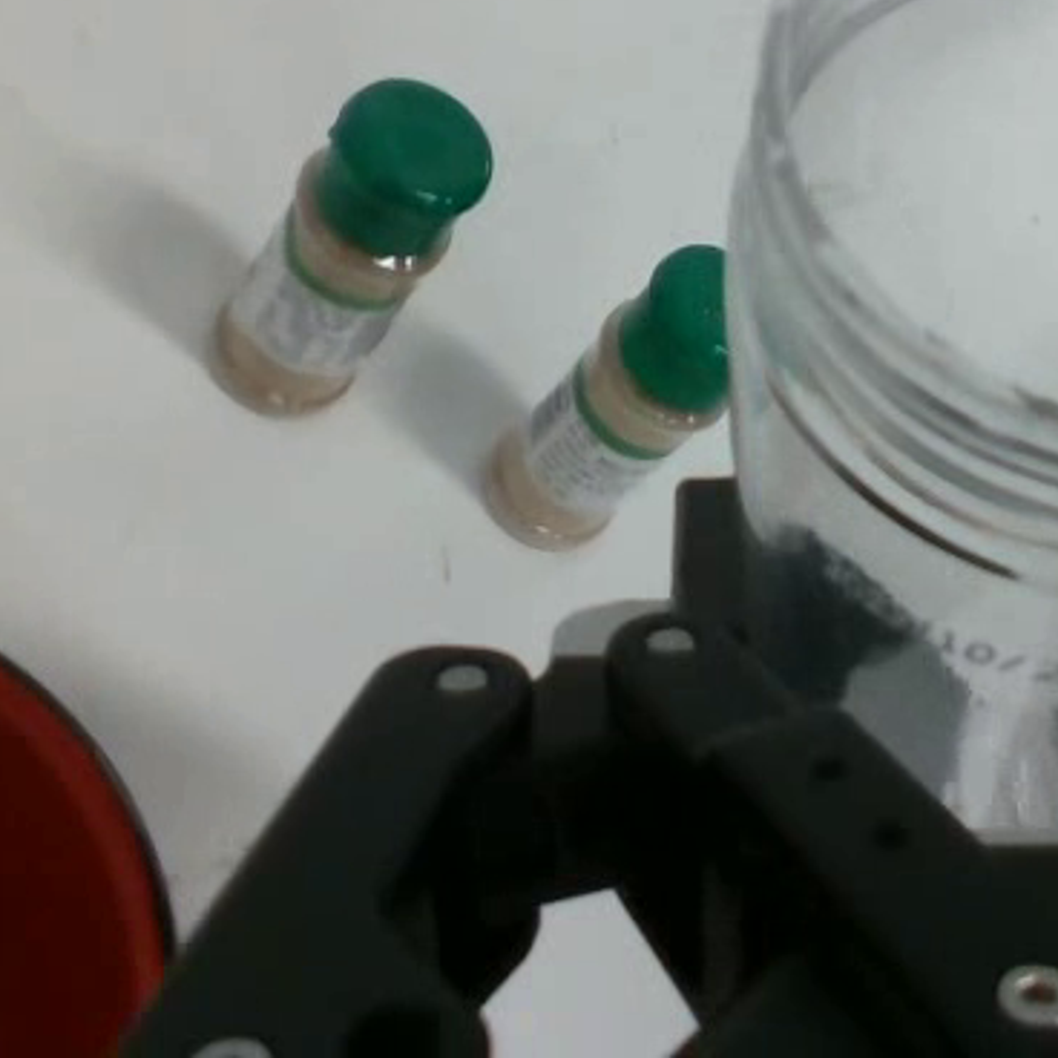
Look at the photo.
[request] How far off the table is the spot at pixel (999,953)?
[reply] Its height is 314mm.
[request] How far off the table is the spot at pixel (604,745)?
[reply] It's 270mm up.
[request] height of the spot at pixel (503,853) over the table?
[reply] It's 265mm up.
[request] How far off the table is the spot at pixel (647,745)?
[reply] It's 277mm up.
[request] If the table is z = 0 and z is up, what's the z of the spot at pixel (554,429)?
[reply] It's 40mm up.
